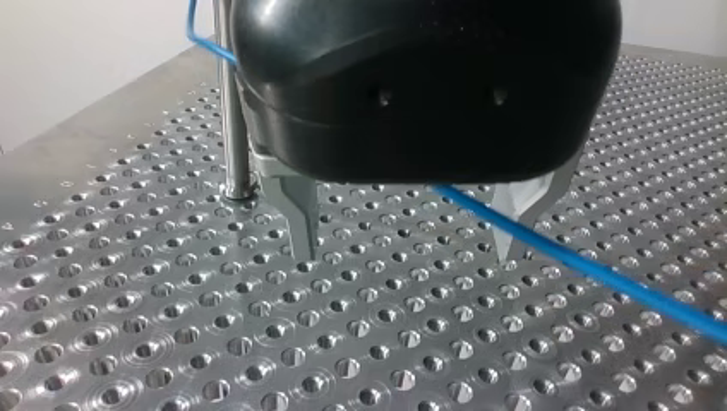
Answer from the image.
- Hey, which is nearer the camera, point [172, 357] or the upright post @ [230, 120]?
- point [172, 357]
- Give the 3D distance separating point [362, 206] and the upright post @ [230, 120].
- 8 cm
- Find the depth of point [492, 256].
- 25 cm
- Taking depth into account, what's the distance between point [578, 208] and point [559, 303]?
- 9 cm
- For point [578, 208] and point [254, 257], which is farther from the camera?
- point [578, 208]
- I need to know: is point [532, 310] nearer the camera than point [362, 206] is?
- yes
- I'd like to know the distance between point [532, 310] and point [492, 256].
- 4 cm
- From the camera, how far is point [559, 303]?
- 23 cm
